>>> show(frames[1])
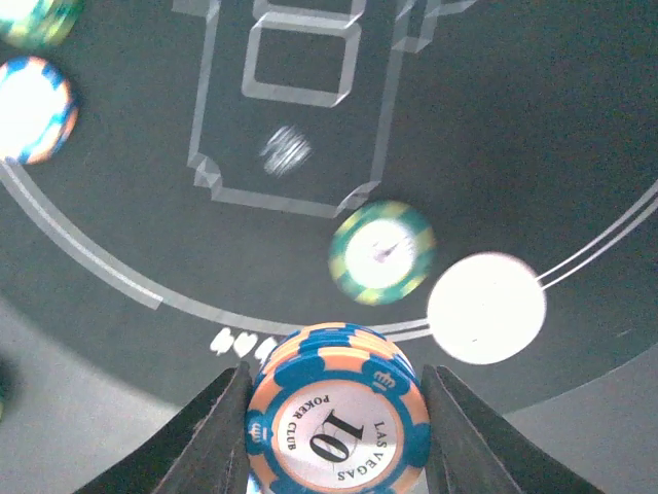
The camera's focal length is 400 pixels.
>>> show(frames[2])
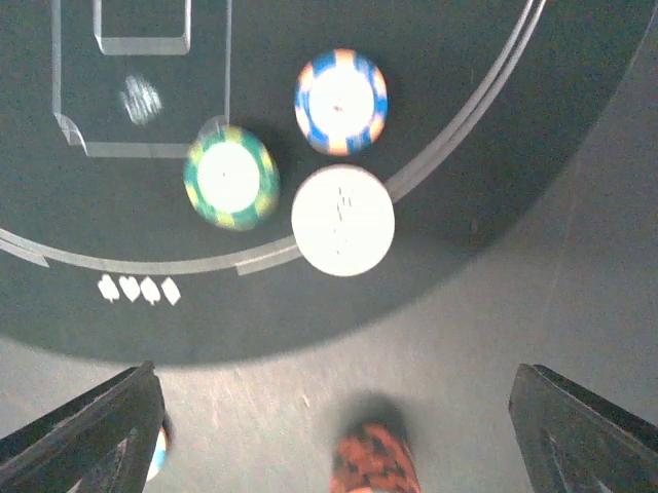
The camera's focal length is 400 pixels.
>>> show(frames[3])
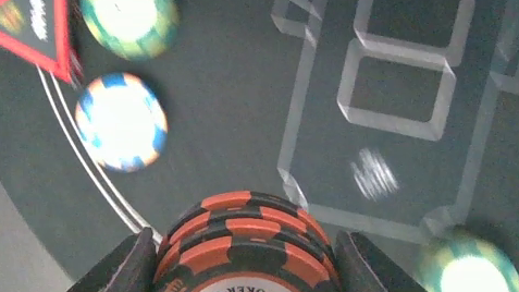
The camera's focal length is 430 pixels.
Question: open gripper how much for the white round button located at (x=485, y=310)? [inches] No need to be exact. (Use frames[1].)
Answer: 2 inches.

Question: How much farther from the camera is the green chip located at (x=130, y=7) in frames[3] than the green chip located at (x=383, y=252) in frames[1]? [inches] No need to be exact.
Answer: 1 inch.

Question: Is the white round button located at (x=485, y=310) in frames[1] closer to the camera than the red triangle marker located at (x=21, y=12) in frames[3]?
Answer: Yes.

